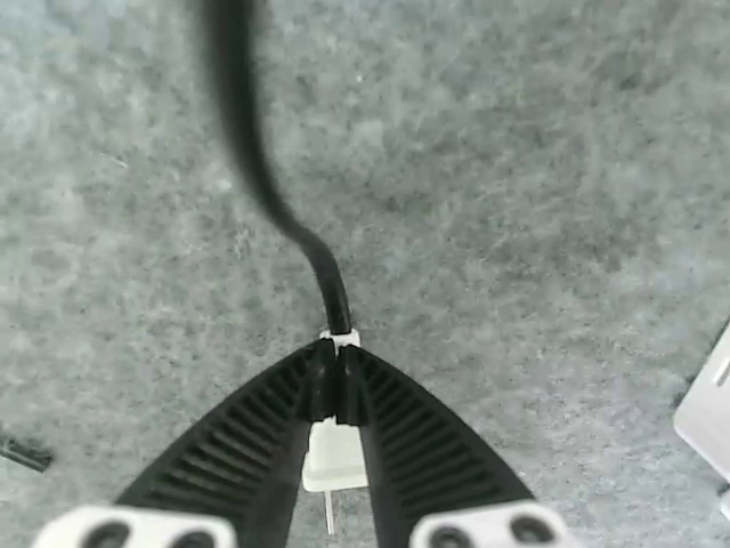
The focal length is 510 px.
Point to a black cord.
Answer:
(245,150)

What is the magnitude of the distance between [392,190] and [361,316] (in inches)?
1.26

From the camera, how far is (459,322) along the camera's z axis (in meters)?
0.127

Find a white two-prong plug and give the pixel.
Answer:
[333,462]

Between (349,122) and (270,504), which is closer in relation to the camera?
(270,504)

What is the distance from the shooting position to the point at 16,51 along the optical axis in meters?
0.101

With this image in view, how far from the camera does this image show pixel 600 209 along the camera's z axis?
11.9 centimetres

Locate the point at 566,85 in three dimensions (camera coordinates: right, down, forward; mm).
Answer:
(40, -40, 109)

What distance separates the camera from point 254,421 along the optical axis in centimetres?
9.7

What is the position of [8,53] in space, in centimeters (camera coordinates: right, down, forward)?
(-7.3, -4.4, 10.1)

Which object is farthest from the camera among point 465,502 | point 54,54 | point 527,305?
point 527,305

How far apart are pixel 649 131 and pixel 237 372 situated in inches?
4.37

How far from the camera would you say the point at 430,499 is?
0.083m

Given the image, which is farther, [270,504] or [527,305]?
[527,305]

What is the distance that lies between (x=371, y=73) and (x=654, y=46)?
59 mm

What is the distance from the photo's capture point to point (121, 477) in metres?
0.139

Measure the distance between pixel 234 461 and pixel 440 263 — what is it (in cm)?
6.2

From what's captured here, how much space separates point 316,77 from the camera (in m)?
0.105

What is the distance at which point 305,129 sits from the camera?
0.109 meters
